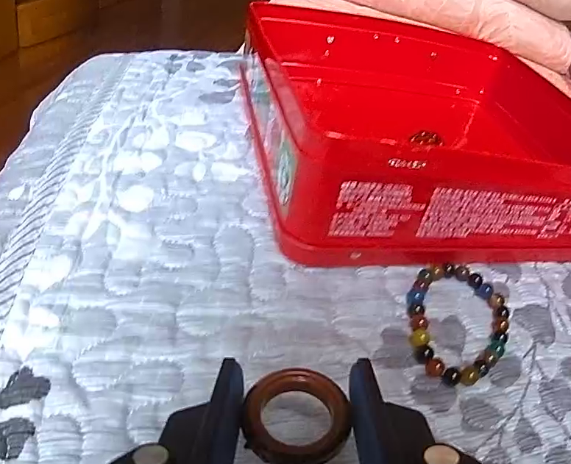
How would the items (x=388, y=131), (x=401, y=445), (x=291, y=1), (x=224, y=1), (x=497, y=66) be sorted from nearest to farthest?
1. (x=401, y=445)
2. (x=388, y=131)
3. (x=497, y=66)
4. (x=291, y=1)
5. (x=224, y=1)

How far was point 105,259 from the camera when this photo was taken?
195 millimetres

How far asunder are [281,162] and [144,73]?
21.0 cm

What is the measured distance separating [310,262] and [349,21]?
245 millimetres

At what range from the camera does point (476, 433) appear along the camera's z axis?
154 millimetres

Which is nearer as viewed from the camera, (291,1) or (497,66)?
(497,66)

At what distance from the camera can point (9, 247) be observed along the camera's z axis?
189 millimetres

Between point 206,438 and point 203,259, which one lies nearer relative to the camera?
point 206,438

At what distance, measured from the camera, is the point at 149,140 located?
0.275 meters

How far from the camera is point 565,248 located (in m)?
0.238

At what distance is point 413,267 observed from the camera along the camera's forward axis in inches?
8.76

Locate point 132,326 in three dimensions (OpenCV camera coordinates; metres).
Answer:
(-0.061, 0.037, 0.170)

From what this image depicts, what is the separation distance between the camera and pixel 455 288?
21.6cm

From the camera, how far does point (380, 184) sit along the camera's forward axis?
18.4 cm

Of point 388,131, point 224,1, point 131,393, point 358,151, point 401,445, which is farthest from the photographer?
point 224,1

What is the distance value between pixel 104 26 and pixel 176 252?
2111 millimetres

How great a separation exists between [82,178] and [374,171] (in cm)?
15.9

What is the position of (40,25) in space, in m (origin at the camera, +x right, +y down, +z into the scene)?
(-1.000, -0.861, 1.519)

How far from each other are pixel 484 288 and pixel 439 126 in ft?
0.694

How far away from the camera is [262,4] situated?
328mm

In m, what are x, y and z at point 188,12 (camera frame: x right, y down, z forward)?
(-0.525, -1.199, 2.218)

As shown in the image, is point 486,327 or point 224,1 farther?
point 224,1

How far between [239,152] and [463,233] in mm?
144
